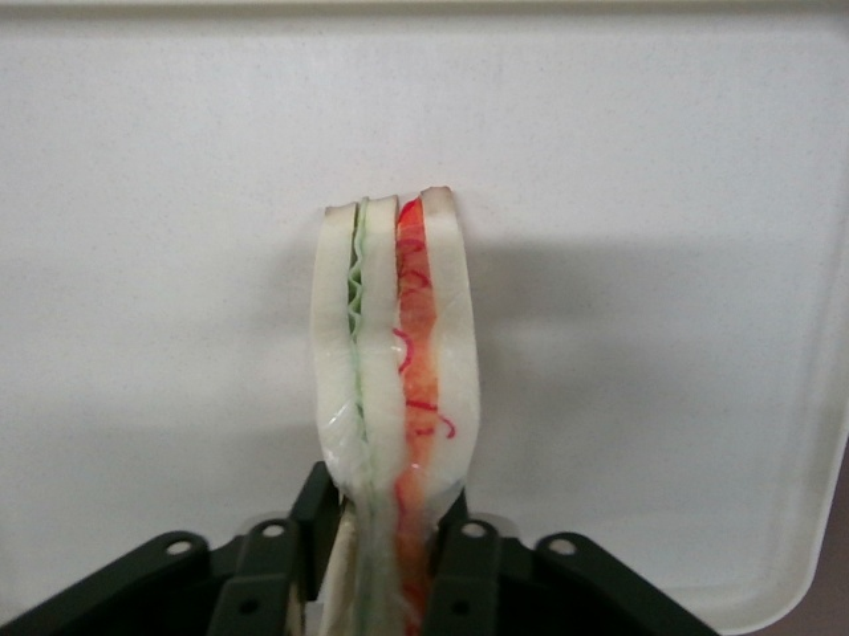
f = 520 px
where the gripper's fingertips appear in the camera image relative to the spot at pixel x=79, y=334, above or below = Below.
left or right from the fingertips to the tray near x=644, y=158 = Right.
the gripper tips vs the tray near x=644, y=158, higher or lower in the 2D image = Lower.
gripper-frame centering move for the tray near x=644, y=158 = 3.6 in to the right, 4.2 in up.
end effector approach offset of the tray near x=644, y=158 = 1.6 in.
